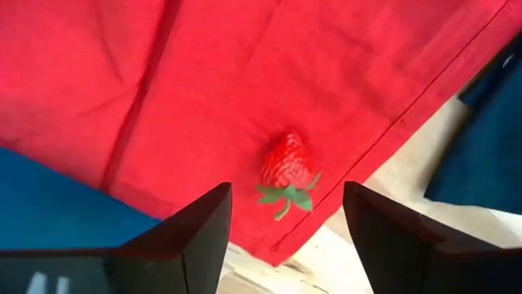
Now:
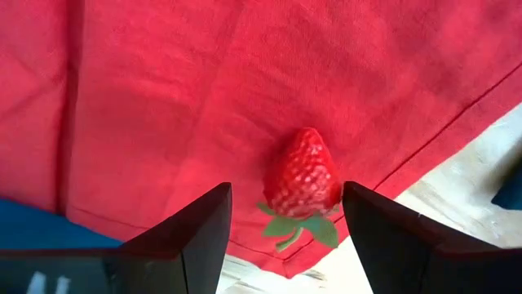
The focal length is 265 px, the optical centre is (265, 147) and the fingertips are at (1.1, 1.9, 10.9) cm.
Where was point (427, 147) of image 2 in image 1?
[372, 149]
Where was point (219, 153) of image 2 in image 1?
[229, 146]
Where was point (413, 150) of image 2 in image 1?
[364, 151]
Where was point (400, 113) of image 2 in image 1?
[352, 123]
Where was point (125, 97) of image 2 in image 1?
[175, 102]
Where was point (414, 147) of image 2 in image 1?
[364, 149]
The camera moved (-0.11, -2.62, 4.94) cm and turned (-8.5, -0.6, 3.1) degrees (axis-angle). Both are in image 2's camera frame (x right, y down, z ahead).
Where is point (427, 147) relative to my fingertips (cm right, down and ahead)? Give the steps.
In image 1: (372, 149)
Lens distortion: small
Without the rotation = (372, 149) rotated by (8.5, 0.6, -3.1) degrees = (375, 103)
Disparity in x = 375 - 427 = -52 px
Pixels from centre = 375 - 265 = 110 px
Depth = (focal length * move right - pixels from centre * move ahead) / disparity = (265 * (-0.11) - 110 * 4.94) / (-52) = (-29.15 - 543.4) / (-52) = -572.55 / (-52) = 11.0 cm
Right of the camera = (x - centre x) * depth / focal length = (427 - 265) * 11.0 / 265 = 6.7 cm
Down from the camera = (y - centre y) * depth / focal length = (147 - 147) * 11.0 / 265 = 0.0 cm
From the fingertips = (right, down, depth) - fingertips = (6.7, 0.0, 11.0) - (1.1, 1.9, 10.9) = (5.6, -1.9, 0.1) cm
Would closing now pinch that exact spot? no
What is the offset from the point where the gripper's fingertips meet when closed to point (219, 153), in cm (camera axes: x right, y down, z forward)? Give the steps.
In image 1: (229, 146)
Lens distortion: small
Without the rotation = (229, 146) rotated by (8.5, 0.6, -3.1) degrees = (230, 108)
Disparity in y = 108 - 153 = -45 px
Pixels from centre = 108 - 147 = -39 px
Depth = (focal length * move down - pixels from centre * move ahead) / disparity = (265 * (-2.62) - (-39) * 4.94) / (-45) = (-694.3 - (-192.66)) / (-45) = -501.64 / (-45) = 11.1 cm
Right of the camera = (x - centre x) * depth / focal length = (219 - 265) * 11.1 / 265 = -1.9 cm
Down from the camera = (y - centre y) * depth / focal length = (153 - 147) * 11.1 / 265 = 0.3 cm
From the fingertips = (right, down, depth) - fingertips = (-1.9, 0.3, 11.1) - (1.1, 1.9, 10.9) = (-3.0, -1.6, 0.2) cm
Would closing now pinch that exact spot? maybe
